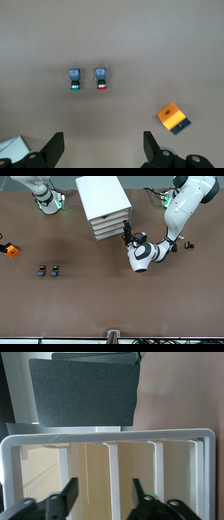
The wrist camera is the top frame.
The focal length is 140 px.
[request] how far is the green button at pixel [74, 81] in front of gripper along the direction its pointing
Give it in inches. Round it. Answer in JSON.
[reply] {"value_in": 13}
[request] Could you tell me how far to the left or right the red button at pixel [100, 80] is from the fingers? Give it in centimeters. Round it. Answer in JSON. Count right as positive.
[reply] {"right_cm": -3}
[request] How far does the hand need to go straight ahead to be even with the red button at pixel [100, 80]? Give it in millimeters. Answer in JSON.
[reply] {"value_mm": 325}
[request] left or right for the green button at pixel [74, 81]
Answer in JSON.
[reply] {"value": "left"}
